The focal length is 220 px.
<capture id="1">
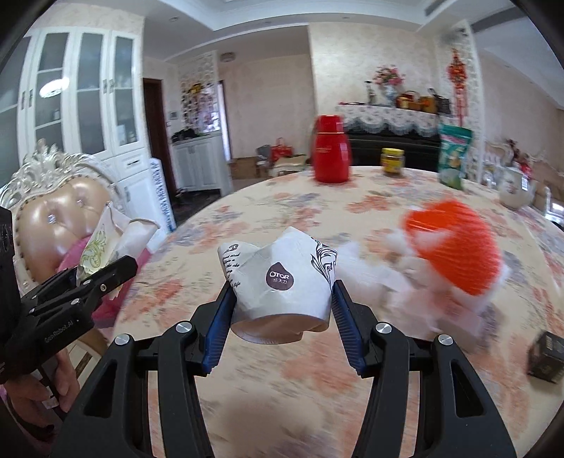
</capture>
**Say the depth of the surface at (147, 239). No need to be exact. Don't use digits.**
one hundred sixty-five millimetres

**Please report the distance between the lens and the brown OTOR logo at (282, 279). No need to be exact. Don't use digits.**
ninety-five millimetres

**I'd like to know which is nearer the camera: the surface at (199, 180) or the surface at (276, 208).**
the surface at (276, 208)

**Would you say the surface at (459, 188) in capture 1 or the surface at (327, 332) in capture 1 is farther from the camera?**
the surface at (459, 188) in capture 1

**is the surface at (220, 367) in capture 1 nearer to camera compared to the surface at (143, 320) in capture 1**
yes

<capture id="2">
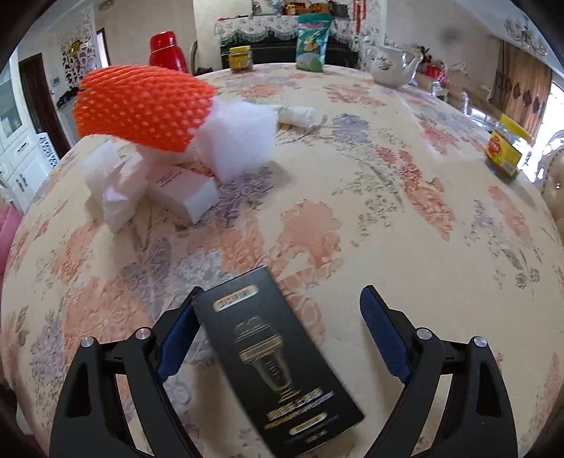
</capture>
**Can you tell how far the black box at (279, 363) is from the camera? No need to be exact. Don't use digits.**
seventy-two millimetres

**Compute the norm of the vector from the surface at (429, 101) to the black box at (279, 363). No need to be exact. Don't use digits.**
seven hundred seventy millimetres

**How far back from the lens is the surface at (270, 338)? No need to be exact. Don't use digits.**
seventy-nine millimetres

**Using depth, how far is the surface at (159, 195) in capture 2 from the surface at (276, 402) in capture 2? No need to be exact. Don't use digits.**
one hundred seventy-six millimetres

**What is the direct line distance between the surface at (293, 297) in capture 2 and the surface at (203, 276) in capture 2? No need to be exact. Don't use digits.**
sixty-two millimetres

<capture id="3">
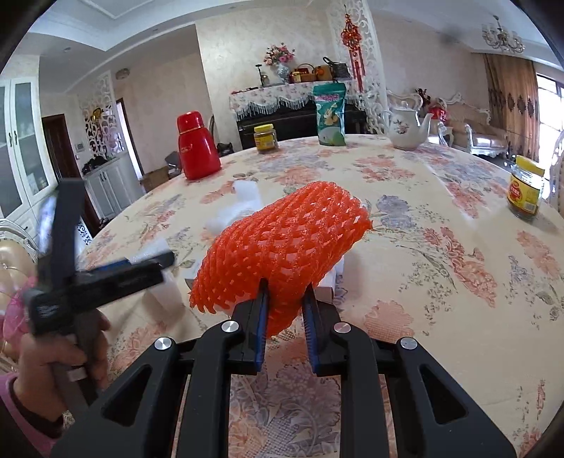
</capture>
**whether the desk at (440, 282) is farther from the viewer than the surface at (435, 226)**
no

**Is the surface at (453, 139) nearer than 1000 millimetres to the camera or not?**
no

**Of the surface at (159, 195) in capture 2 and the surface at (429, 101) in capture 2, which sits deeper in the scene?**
the surface at (429, 101) in capture 2

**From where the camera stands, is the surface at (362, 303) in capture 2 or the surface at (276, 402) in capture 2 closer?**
the surface at (276, 402) in capture 2

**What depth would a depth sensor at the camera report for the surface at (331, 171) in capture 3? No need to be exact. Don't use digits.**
five hundred six millimetres

